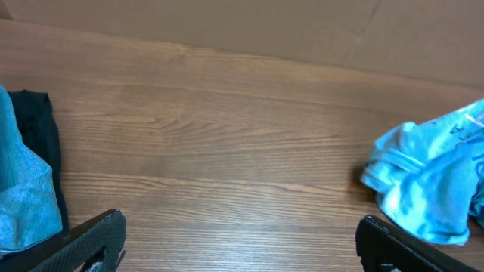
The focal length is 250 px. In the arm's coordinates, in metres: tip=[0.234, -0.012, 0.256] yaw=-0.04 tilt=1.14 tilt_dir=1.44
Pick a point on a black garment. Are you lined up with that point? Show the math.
Black garment: at (32, 106)
Where the gripper would land if lowered vertically: below the picture
Error right in the picture: about -0.269 m
Error up in the picture: about 0.221 m
Picture right, in the arm's axes = (cos(yaw), sin(yaw)) = (cos(-0.04), sin(-0.04)) = (0.999, -0.040)
Picture up, in the arm's axes = (-sin(yaw), cos(yaw)) = (0.040, 0.999)
Move = error right * picture right + error up * picture up = -0.269 * (0.999, -0.040) + 0.221 * (0.040, 0.999) = (-0.260, 0.232) m
Target = tip + move = (0.234, -0.012) + (-0.260, 0.232) = (-0.026, 0.220) m
Length of the move = sqrt((-0.260)^2 + 0.232^2) = 0.348 m
Lined up (within 0.02 m)? 0.348 >= 0.02, so no
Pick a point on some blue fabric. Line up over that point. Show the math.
Blue fabric: at (422, 173)
Where the gripper would land if lowered vertically: below the picture
Error right in the picture: about 0.340 m
Error up in the picture: about 0.171 m
Picture right, in the arm's axes = (cos(yaw), sin(yaw)) = (cos(-0.04), sin(-0.04)) = (0.999, -0.040)
Picture up, in the arm's axes = (-sin(yaw), cos(yaw)) = (0.040, 0.999)
Move = error right * picture right + error up * picture up = 0.340 * (0.999, -0.040) + 0.171 * (0.040, 0.999) = (0.347, 0.157) m
Target = tip + move = (0.234, -0.012) + (0.347, 0.157) = (0.581, 0.145) m
Length of the move = sqrt(0.347^2 + 0.157^2) = 0.381 m
Lined up already (within 0.02 m)? 0.381 >= 0.02, so no
